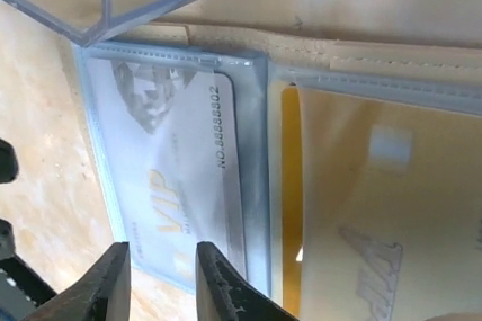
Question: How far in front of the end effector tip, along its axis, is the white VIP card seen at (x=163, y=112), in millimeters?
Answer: 35 mm

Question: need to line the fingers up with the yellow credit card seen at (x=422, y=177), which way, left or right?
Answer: right

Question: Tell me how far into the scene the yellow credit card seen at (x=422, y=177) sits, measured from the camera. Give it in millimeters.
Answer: 112 mm

